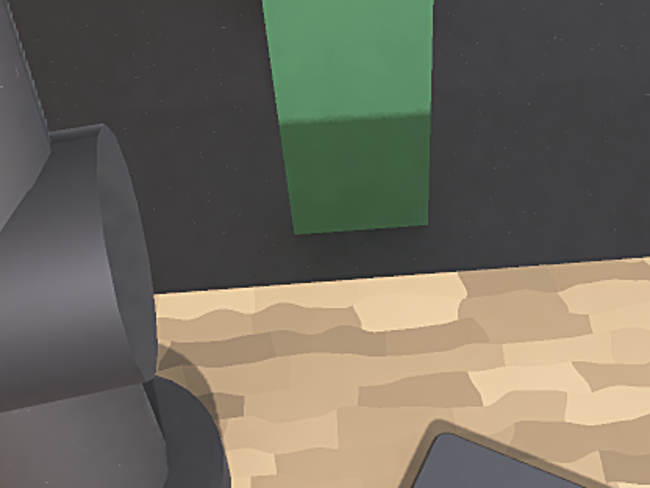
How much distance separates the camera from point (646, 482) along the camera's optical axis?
445 millimetres

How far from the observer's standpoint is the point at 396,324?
529 mm

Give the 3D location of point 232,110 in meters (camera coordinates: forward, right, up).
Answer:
(2.139, -0.239, 0.345)

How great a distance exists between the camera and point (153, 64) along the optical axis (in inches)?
90.59

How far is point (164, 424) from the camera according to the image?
0.452m

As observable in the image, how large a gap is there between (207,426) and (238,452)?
0.037 meters

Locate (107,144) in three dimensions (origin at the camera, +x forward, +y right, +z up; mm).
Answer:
(317, -82, 38)

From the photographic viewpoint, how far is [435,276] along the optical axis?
21.78 inches

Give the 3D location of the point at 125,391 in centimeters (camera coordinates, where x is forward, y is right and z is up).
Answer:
(36.9, -8.6, -6.3)

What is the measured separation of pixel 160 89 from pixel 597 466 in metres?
1.937

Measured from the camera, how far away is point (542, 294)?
0.536 metres

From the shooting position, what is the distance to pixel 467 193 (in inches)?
73.73

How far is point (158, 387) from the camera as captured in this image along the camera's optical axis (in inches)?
18.46

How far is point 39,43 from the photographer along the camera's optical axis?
2.412 m
